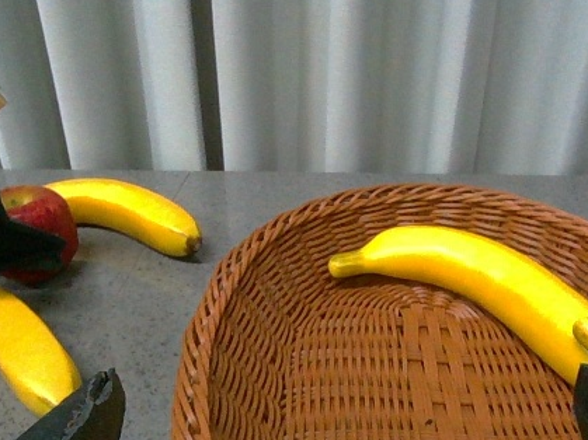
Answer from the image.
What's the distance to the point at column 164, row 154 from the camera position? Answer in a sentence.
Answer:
By my estimate, the point at column 164, row 154 is 63.2 cm from the camera.
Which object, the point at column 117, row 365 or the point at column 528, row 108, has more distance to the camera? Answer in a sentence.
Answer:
Of the point at column 117, row 365 and the point at column 528, row 108, the one with the larger depth is the point at column 528, row 108.
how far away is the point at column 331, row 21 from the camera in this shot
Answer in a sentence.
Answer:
The range from the camera to the point at column 331, row 21 is 56.1 cm.
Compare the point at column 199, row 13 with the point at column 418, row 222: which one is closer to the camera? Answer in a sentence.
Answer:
Depth-wise, of the point at column 199, row 13 and the point at column 418, row 222, the nearer is the point at column 418, row 222.
